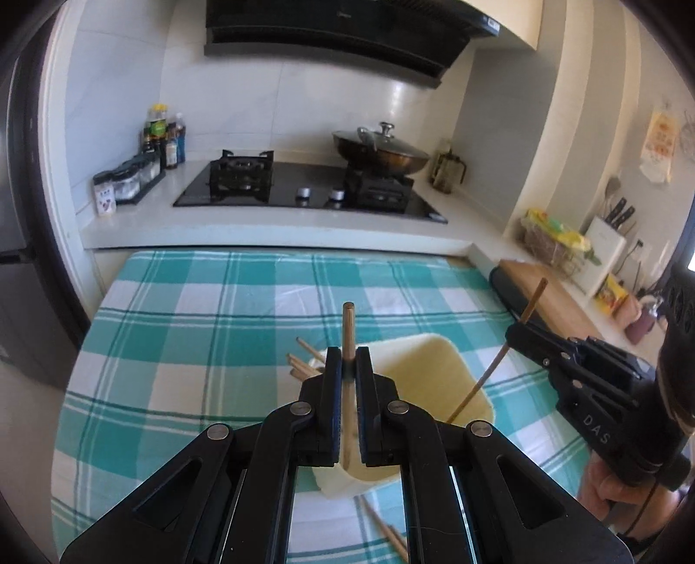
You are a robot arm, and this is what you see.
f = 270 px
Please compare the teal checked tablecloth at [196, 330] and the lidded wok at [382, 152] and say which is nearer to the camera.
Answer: the teal checked tablecloth
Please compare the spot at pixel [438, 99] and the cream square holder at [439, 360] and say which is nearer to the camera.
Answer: the cream square holder at [439, 360]
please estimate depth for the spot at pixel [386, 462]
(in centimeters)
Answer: 5.8 centimeters
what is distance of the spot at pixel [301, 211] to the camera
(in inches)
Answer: 24.2 inches
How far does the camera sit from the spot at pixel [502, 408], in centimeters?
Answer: 35.4 centimeters
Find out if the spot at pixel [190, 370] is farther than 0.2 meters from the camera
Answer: yep
